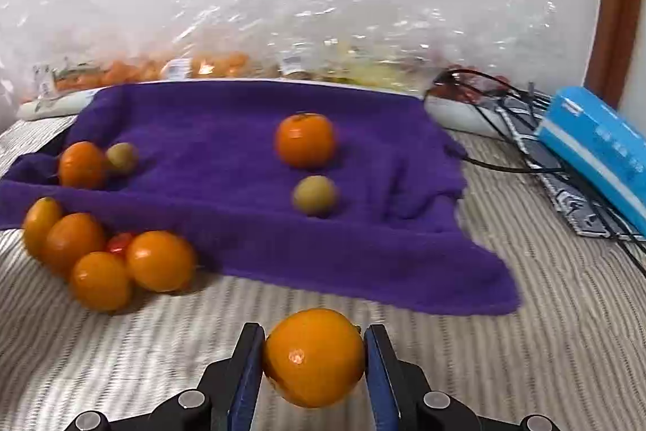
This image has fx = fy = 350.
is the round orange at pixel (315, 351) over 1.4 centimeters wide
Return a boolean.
true
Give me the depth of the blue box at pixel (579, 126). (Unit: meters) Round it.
Its depth is about 0.23 meters.
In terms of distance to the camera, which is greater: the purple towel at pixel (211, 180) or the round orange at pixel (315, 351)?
That's the purple towel.
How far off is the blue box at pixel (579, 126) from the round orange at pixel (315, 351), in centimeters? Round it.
Roughly 30 centimeters in a straight line.
